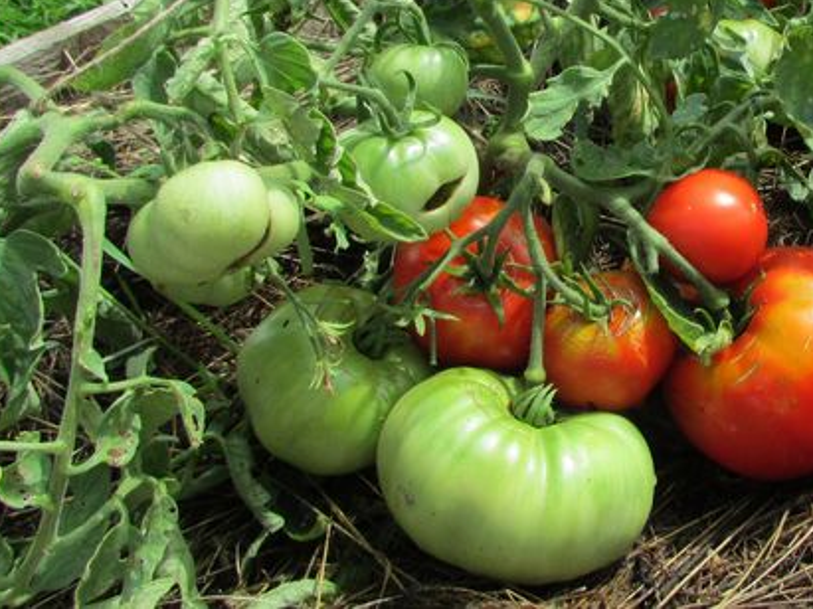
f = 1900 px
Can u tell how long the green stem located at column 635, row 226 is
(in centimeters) 9.9
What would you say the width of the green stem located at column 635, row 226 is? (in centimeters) 0.7
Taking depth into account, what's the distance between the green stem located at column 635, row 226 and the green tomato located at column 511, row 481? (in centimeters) 12.1
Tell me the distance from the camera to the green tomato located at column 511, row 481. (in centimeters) 71.8
